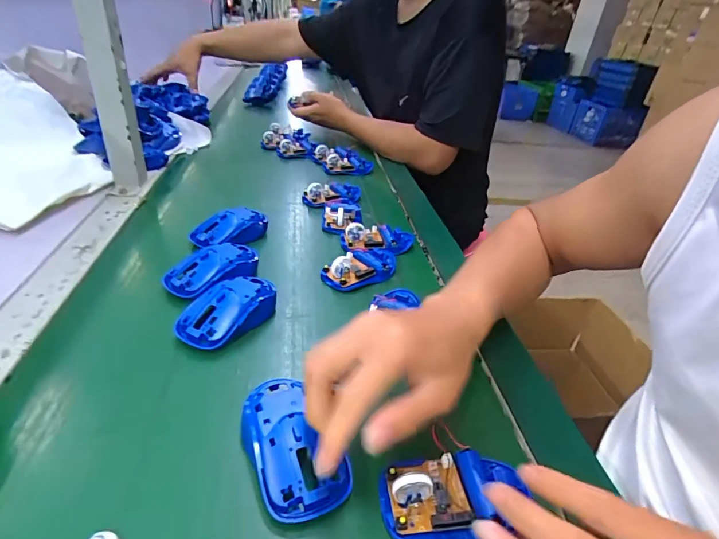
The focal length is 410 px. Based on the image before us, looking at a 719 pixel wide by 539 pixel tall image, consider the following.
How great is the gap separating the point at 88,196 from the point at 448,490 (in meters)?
0.603

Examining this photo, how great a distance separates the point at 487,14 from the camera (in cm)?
80.6

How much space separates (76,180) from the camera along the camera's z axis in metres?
0.656

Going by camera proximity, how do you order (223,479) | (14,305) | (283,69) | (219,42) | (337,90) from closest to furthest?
1. (223,479)
2. (14,305)
3. (219,42)
4. (283,69)
5. (337,90)

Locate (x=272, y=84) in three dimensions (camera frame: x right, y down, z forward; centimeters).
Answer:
(-25.5, -54.5, 121.4)

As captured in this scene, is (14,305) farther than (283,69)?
No

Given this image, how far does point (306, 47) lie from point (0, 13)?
0.588 metres

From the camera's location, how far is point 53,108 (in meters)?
0.730

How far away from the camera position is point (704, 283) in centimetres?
23.6

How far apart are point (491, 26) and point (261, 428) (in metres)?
0.873

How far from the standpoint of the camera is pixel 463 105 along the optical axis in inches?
30.68

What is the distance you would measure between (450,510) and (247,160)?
770mm

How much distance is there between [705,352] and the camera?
23.2 cm

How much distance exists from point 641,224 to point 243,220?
1.396 ft

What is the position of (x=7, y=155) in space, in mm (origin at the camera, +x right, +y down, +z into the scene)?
(-531, -172, 623)

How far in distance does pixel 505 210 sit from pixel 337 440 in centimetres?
230.1

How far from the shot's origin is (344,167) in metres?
0.765

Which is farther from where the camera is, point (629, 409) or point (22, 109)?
point (22, 109)

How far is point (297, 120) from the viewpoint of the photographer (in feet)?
3.091

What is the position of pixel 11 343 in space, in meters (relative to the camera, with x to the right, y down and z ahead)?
(-0.302, 0.064, 0.358)

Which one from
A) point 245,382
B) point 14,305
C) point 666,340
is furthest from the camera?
point 14,305

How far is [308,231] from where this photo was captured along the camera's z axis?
581 mm

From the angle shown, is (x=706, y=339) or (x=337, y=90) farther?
(x=337, y=90)
